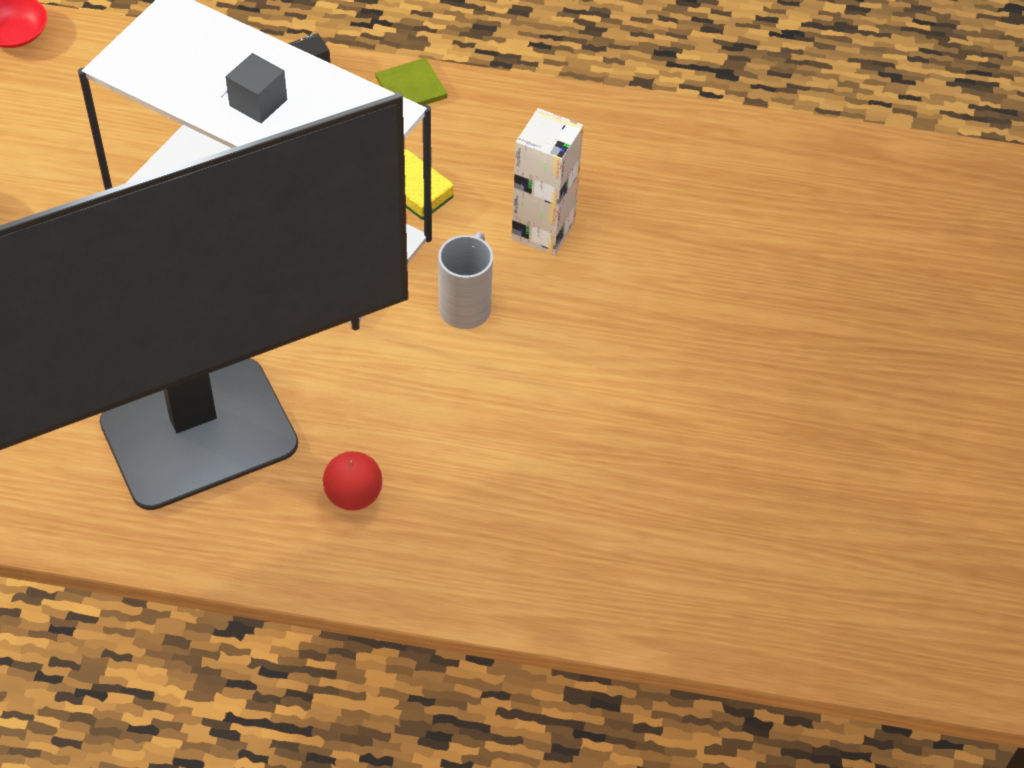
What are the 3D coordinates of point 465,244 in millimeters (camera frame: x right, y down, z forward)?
(-61, -184, 2395)

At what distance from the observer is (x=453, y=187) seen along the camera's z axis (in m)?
2.55

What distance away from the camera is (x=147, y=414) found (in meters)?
2.33

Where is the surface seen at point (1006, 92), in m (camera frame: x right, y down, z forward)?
(0.993, -0.586, 3.644)

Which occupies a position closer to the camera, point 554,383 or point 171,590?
point 171,590

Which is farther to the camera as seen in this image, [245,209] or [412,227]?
[412,227]

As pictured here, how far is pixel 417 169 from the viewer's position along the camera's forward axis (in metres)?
2.56

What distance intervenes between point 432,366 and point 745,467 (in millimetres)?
431

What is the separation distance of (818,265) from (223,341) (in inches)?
33.31

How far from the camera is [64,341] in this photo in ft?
6.75

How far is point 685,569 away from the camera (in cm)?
222.8

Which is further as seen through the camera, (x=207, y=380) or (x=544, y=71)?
(x=544, y=71)

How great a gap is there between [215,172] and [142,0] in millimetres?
1900

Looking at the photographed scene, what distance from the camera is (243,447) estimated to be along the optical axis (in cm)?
230.0

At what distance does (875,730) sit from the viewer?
282.6cm

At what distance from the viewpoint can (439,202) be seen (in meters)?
2.54

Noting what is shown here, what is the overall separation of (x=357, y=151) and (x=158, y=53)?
45.4 centimetres
